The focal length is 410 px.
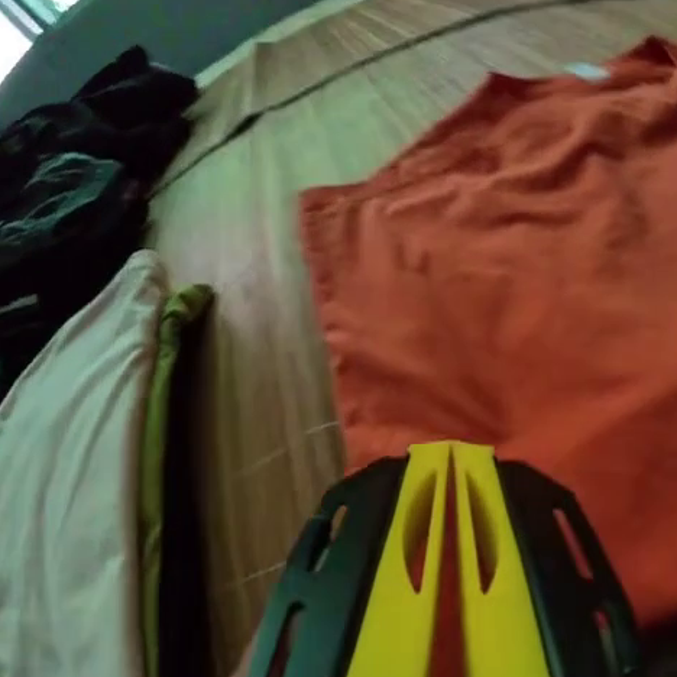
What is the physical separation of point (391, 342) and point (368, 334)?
21 mm

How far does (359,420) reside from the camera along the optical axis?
27.5cm

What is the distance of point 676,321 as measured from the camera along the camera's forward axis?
20.2cm

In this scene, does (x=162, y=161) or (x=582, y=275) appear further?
(x=162, y=161)

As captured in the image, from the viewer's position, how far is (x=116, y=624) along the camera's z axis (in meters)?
0.232

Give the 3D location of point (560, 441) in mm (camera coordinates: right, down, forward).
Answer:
(124, 54, 201)

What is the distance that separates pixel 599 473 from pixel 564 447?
0.083ft

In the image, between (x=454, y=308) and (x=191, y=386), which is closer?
(x=454, y=308)

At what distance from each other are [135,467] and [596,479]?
1.108ft

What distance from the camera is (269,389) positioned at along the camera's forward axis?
0.363 m

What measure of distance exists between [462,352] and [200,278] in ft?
1.296

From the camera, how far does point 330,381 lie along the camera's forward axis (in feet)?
1.081

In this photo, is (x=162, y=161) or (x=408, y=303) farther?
(x=162, y=161)

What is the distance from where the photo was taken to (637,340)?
0.684ft

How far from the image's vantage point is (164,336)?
1.329ft

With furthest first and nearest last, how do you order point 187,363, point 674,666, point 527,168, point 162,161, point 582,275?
point 162,161, point 187,363, point 527,168, point 582,275, point 674,666

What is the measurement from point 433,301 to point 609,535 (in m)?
0.202

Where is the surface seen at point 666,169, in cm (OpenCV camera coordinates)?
(26.5, -17.0, 27.3)

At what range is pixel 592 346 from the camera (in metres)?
0.222

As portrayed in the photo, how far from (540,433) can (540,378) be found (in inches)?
1.46

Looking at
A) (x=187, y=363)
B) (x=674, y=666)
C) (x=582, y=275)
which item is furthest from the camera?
(x=187, y=363)

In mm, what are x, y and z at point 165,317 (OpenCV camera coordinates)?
(-180, -28, 422)

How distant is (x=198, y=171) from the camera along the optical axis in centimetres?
78.7
